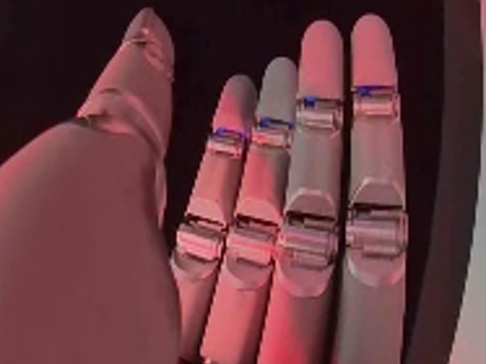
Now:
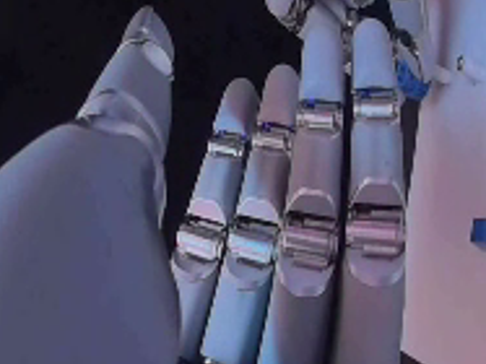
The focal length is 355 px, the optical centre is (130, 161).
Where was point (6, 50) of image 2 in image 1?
[46, 101]
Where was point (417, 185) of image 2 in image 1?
[478, 259]
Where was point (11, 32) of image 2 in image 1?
[51, 82]
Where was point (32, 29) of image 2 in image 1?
[72, 79]
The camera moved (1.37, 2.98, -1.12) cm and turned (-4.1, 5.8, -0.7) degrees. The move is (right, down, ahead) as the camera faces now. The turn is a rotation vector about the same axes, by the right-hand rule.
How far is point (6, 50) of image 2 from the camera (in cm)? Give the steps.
In image 1: (46, 101)
Lens distortion: too large to triangulate
Estimated depth ≈ 65.6 cm
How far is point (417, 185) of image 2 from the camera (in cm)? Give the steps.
In image 1: (478, 259)
Lens distortion: too large to triangulate
Estimated depth ≈ 20.7 cm
